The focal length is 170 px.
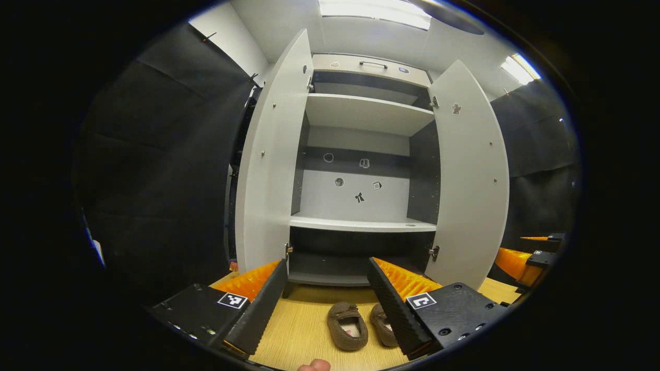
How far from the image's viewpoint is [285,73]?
0.879 ft

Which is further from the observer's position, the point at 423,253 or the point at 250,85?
the point at 250,85

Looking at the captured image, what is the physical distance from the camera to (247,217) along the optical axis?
213 millimetres

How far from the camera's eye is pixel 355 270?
1.610 ft

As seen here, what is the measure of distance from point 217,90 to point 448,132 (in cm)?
123.4

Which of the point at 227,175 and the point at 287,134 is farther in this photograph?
the point at 227,175

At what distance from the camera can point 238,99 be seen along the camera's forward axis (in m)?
0.949

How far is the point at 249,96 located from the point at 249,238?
1.350m

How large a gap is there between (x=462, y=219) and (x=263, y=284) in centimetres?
47.1

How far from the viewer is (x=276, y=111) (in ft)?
0.913

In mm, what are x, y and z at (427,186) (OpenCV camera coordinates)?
(382, 1, 573)

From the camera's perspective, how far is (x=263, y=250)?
0.868 feet

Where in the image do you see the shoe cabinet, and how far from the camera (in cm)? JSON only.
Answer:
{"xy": [361, 224], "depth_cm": 47.5}

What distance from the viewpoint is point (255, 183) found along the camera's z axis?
0.768ft

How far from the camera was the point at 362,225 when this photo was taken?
465 millimetres

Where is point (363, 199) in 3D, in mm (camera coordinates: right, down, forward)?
(154, 71, 761)

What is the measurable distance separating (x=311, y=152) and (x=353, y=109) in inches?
11.87

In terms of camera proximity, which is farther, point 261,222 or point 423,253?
point 423,253
